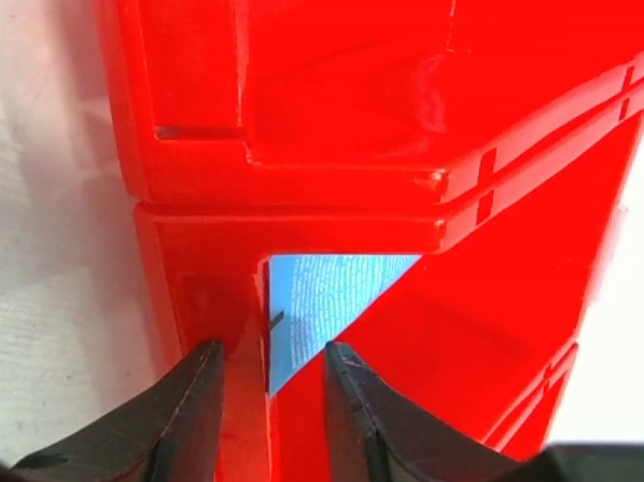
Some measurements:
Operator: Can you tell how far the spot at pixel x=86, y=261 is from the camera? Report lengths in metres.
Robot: 0.148 metres.
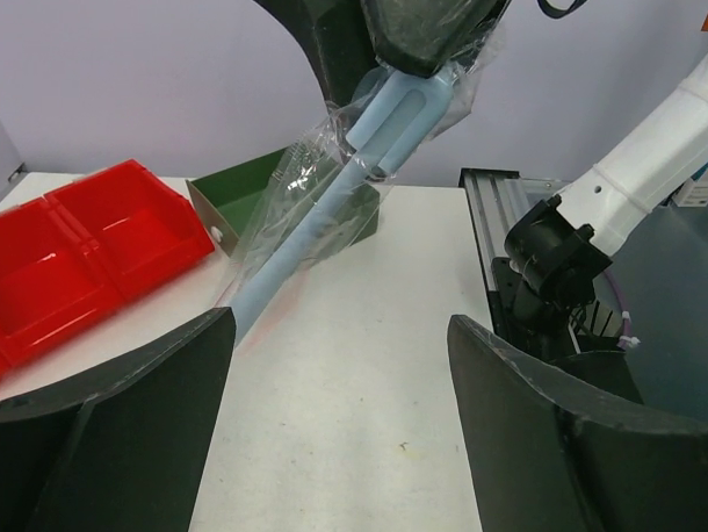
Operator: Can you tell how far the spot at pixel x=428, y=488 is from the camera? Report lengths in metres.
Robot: 0.395 metres.
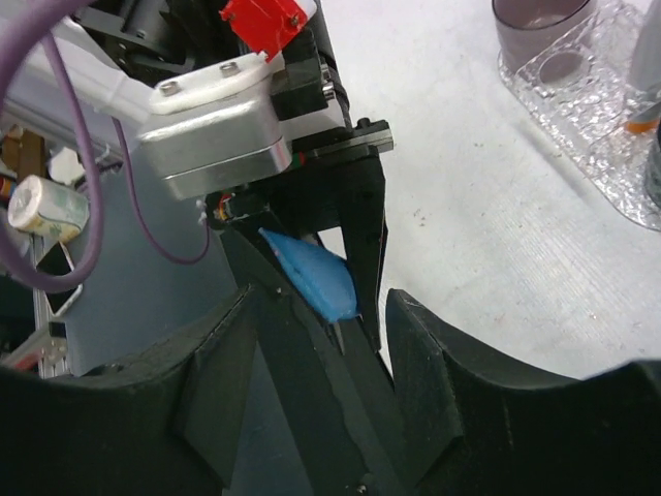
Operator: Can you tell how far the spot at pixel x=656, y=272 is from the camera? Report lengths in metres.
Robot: 0.345 metres.
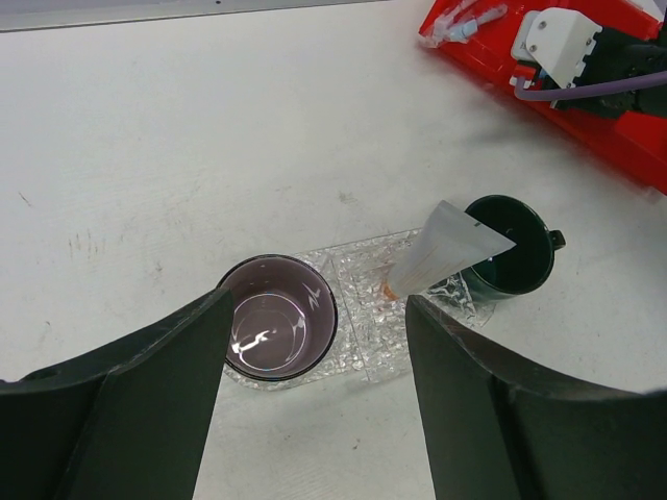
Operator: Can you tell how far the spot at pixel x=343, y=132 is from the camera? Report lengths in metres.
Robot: 0.450 metres.
